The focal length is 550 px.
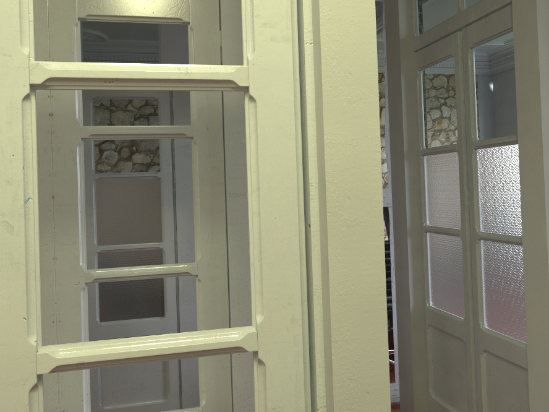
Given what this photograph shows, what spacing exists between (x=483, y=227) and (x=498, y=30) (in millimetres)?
895

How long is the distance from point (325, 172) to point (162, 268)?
97 centimetres

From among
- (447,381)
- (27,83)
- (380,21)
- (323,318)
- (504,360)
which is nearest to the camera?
(27,83)

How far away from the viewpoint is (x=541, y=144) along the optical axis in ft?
6.68

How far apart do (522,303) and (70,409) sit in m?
1.80

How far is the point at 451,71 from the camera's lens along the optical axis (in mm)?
2766

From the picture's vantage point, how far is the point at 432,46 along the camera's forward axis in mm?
2899

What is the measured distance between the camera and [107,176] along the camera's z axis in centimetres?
312

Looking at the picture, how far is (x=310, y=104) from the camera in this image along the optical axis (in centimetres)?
93

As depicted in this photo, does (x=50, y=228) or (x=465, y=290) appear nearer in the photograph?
(x=50, y=228)

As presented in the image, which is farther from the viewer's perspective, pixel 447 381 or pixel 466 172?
pixel 447 381

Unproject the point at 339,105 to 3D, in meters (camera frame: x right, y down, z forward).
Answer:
(0.11, -0.17, 0.90)

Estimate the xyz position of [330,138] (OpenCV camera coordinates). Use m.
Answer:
(0.09, -0.11, 0.89)

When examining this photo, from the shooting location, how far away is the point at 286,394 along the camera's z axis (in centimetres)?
93

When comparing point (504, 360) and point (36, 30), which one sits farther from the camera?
point (504, 360)

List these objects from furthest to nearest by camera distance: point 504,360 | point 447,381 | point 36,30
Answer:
point 447,381
point 504,360
point 36,30

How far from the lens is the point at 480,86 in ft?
8.32

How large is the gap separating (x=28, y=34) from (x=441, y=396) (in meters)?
2.88

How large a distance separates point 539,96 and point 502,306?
0.97 metres

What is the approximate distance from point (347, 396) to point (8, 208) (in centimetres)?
61

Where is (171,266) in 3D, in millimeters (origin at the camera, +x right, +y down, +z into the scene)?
(-323, 188, 1732)

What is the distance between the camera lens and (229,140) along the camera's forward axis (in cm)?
174

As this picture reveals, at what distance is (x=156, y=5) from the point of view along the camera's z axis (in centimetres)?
169
